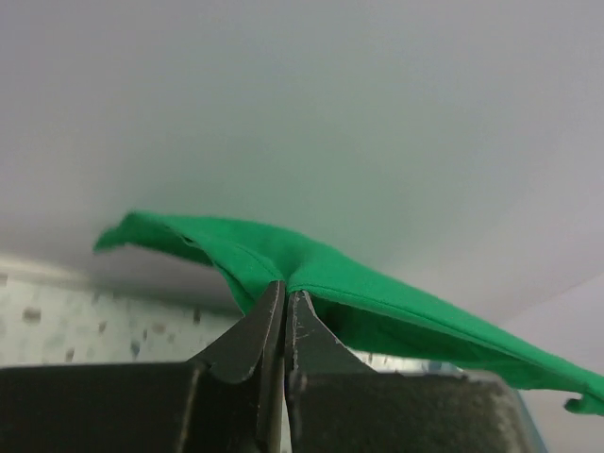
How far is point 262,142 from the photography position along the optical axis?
15.46 inches

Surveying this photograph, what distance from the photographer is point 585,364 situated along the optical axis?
79.8cm

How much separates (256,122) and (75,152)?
0.18m

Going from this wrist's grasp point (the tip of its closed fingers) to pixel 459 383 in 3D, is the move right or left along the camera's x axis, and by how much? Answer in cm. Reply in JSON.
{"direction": "right", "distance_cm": 2.2}

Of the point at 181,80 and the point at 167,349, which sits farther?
the point at 167,349

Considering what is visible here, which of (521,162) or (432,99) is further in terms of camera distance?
(521,162)

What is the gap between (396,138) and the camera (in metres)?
0.42

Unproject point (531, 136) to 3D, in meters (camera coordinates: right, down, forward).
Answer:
(0.280, -0.116, 0.455)

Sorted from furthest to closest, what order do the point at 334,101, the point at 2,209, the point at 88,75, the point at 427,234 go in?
the point at 427,234
the point at 2,209
the point at 334,101
the point at 88,75

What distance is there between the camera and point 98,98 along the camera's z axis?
327 mm

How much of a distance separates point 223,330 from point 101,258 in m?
0.21

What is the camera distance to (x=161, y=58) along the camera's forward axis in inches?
12.29

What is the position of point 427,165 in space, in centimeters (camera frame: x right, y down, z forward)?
(15.0, -8.0, 46.1)

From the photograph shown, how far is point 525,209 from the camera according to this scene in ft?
1.88

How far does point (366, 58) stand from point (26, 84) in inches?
11.73

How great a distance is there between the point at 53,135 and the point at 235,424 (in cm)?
39.1

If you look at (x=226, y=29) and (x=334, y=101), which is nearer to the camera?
(x=226, y=29)

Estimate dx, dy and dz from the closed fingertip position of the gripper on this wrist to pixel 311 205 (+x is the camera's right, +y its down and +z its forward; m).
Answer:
(0.013, -0.056, 0.330)

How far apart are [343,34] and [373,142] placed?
12.8 centimetres

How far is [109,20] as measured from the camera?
28.4 centimetres

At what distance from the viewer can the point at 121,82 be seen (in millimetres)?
320

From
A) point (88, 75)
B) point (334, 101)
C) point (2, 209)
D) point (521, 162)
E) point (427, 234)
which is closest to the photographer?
point (88, 75)

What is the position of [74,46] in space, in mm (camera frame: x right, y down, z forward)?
(-189, -147, 293)

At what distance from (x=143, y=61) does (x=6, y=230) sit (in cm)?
27.7

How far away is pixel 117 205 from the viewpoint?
42.1 cm

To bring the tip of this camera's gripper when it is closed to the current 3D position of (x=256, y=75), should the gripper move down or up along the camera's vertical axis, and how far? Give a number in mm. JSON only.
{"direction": "up", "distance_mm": 166}

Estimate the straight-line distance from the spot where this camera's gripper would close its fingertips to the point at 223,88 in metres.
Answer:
0.26
